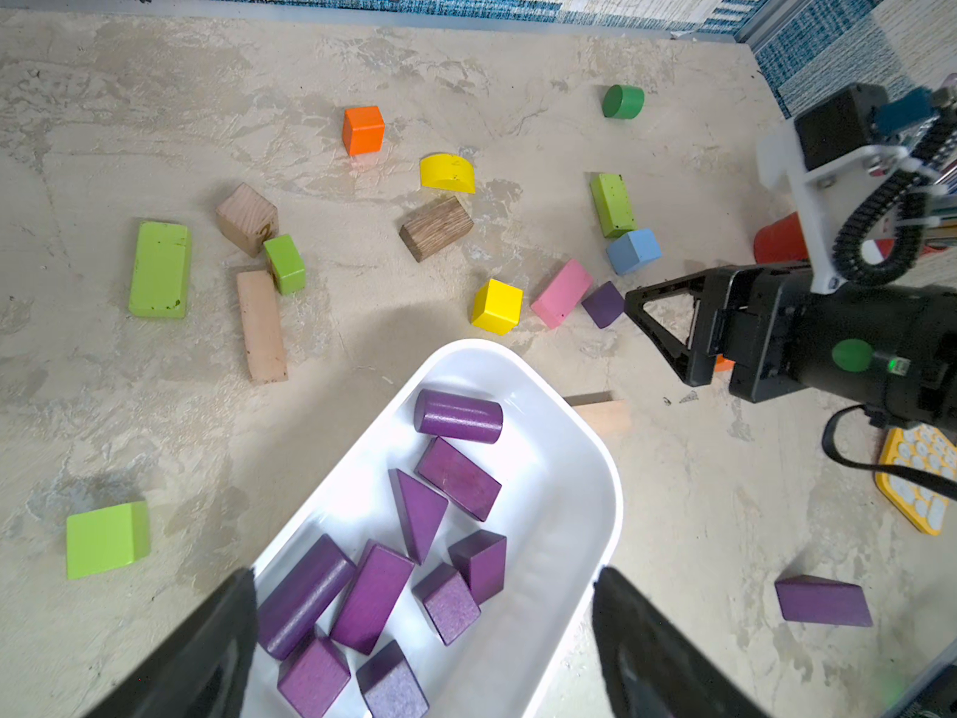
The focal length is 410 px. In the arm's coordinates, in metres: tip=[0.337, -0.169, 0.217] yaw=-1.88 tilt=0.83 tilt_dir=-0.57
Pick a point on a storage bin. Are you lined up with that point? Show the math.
Storage bin: pixel (590, 454)
Where the gripper would land, going straight down: (347, 530)
Error right in the image ≈ 0.154 m
Error up in the image ≈ 0.045 m
Image right, in the arm's axes = (cos(yaw), sin(yaw)) = (cos(-1.88), sin(-1.88)) = (-0.304, -0.953)
Image up, in the arm's axes = (-sin(yaw), cos(yaw)) = (0.953, -0.304)
Move = error right × image right + error up × image up = 0.154 × (-0.304, -0.953) + 0.045 × (0.953, -0.304) = (-0.004, -0.160) m
Target = tip + move = (0.337, -0.169) + (-0.004, -0.160) = (0.333, -0.329) m
Distance to move = √((-0.004)² + (-0.160)²) = 0.160 m
Lined up (within 0.02 m)? 0.160 ≥ 0.02, so no
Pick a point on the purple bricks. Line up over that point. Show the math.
Purple bricks: pixel (458, 480)
Where the gripper would land, going straight down: (347, 530)
Error right in the image ≈ 0.073 m
Error up in the image ≈ 0.030 m
Image right, in the arm's axes = (cos(yaw), sin(yaw)) = (cos(-1.88), sin(-1.88)) = (-0.304, -0.953)
Image up, in the arm's axes = (-sin(yaw), cos(yaw)) = (0.953, -0.304)
Move = error right × image right + error up × image up = 0.073 × (-0.304, -0.953) + 0.030 × (0.953, -0.304) = (0.006, -0.079) m
Target = tip + move = (0.337, -0.169) + (0.006, -0.079) = (0.343, -0.248) m
Distance to move = √(0.006² + (-0.079)²) = 0.079 m
Already lined up (within 0.02 m)? 0.079 ≥ 0.02, so no
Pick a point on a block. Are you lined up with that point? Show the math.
Block: pixel (823, 601)
Where the gripper would land, going straight down: (347, 530)
Error right in the image ≈ 0.385 m
Error up in the image ≈ -0.055 m
Image right, in the arm's axes = (cos(yaw), sin(yaw)) = (cos(-1.88), sin(-1.88)) = (-0.304, -0.953)
Image up, in the arm's axes = (-sin(yaw), cos(yaw)) = (0.953, -0.304)
Move = error right × image right + error up × image up = 0.385 × (-0.304, -0.953) + (-0.055) × (0.953, -0.304) = (-0.169, -0.350) m
Target = tip + move = (0.337, -0.169) + (-0.169, -0.350) = (0.168, -0.519) m
Distance to move = √((-0.169)² + (-0.350)²) = 0.389 m
Lined up (within 0.02 m)? 0.389 ≥ 0.02, so no
